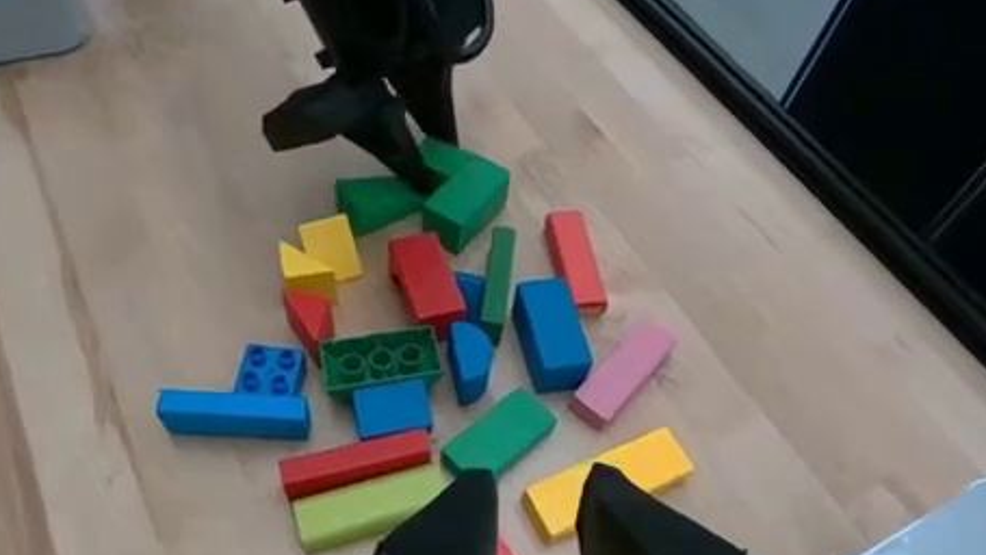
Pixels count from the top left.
Input: If I stand where the camera is, which way do I move my hand to go from the stray blue block at <553, 341> to the long green block at <356, 510>, left or right?
Output: left
Input: If you traced a finger across the picture starting from its left side, would it hit the long green block at <356, 510> after the pink bar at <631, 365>?
Output: no
Input: If the gripper shifted slightly right, as seen from its camera, would its distance to the pink bar become larger or smaller?
Output: smaller
Input: Reading the image line by line, starting at the top like a page of text, which of the long green block at <356, 510> or the pink bar comes earlier?
Output: the pink bar
